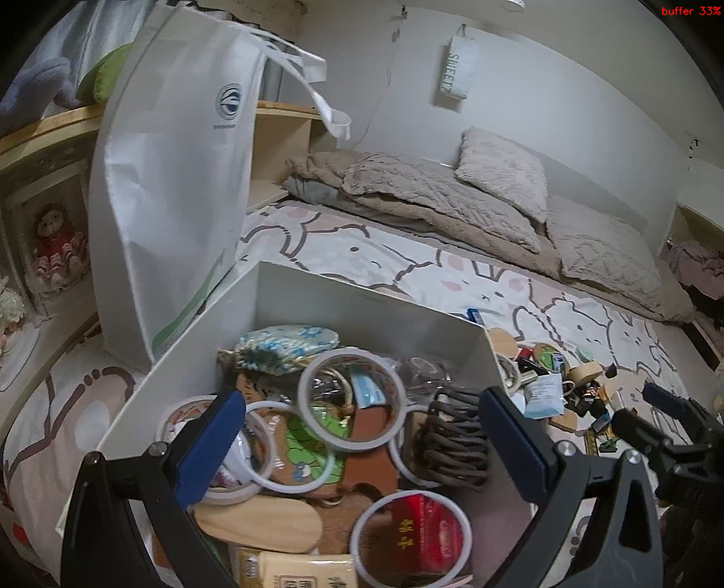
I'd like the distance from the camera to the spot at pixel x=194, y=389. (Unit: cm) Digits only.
19.9

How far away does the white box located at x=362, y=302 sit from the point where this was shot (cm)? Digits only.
29.6

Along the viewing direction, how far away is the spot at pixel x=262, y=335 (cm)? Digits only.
24.5

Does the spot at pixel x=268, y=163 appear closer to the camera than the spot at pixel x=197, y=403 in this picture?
No.

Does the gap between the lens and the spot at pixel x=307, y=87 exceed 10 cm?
Yes.

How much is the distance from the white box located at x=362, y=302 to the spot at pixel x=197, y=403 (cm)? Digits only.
19.1

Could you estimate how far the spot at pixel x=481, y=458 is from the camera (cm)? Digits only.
18.8

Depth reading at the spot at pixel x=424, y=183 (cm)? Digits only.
77.3

